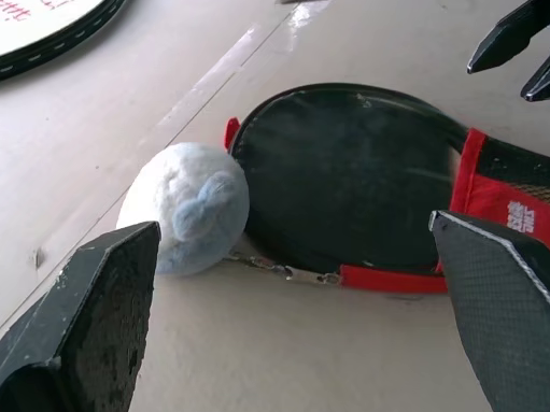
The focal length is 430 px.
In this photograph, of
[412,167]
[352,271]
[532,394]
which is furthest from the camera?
[412,167]

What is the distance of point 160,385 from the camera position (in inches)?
7.71

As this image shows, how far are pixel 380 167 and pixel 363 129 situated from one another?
0.040 meters

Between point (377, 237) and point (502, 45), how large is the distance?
0.513 ft

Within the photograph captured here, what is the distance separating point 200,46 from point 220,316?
0.911 ft

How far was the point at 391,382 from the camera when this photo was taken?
205mm

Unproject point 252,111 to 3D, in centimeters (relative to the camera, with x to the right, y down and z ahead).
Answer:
(-1.8, -7.4, 33.7)

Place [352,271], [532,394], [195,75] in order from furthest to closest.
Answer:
[195,75], [352,271], [532,394]

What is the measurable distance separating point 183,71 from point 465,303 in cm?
33.5

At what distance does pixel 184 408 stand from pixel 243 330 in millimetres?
46

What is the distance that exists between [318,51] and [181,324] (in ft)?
0.953

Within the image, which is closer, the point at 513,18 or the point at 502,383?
the point at 502,383

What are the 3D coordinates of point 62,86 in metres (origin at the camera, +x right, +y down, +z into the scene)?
(-0.178, -0.100, 0.351)

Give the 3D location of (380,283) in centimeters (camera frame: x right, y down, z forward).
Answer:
(5.7, 4.3, 23.5)

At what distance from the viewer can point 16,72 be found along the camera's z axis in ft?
1.187

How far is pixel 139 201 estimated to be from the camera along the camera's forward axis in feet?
0.671

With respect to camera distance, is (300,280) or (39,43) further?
(39,43)

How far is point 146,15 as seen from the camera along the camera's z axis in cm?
43.9

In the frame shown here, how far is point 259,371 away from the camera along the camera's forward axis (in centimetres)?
20.4

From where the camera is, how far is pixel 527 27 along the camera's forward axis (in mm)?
285

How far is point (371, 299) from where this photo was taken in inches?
9.23

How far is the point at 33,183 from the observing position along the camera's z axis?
0.273m

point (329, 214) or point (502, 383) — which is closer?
point (502, 383)
